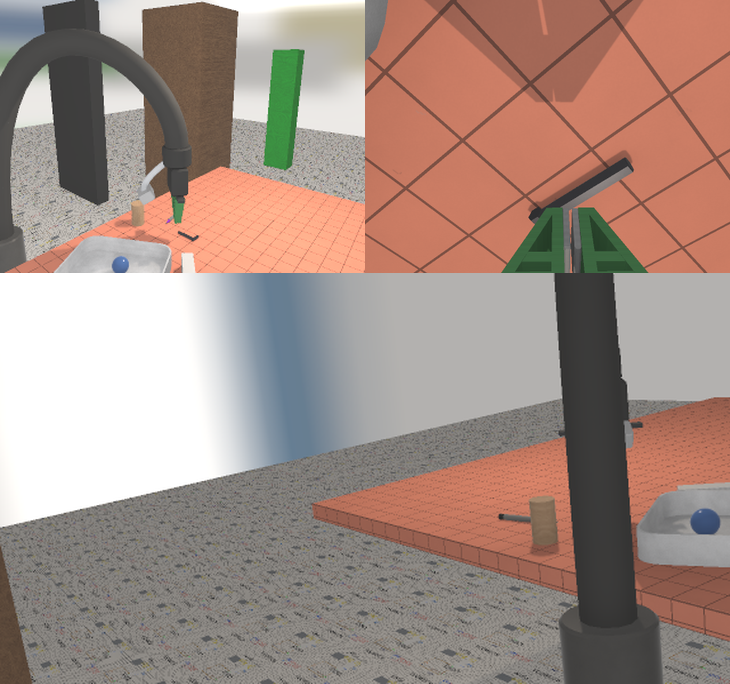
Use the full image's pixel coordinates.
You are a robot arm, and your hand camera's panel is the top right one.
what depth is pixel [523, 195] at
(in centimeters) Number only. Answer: 14.6
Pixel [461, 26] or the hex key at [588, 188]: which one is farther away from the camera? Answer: hex key at [588, 188]
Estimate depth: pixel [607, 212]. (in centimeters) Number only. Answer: 15.0
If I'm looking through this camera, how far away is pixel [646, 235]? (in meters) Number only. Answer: 0.157
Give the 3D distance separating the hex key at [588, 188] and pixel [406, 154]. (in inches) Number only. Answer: 3.1
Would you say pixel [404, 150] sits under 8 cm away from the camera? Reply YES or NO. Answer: NO
